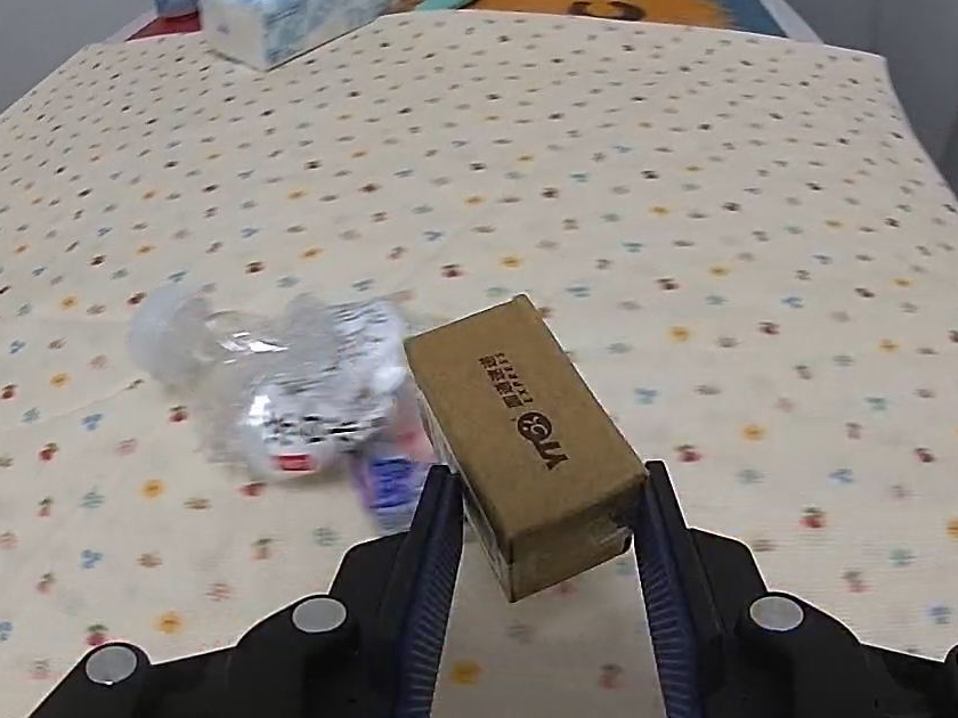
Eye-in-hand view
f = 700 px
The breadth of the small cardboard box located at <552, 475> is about 2.6 centimeters.
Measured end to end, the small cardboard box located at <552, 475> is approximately 5.2 centimeters.
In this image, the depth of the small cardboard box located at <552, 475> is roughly 11.2 centimeters.
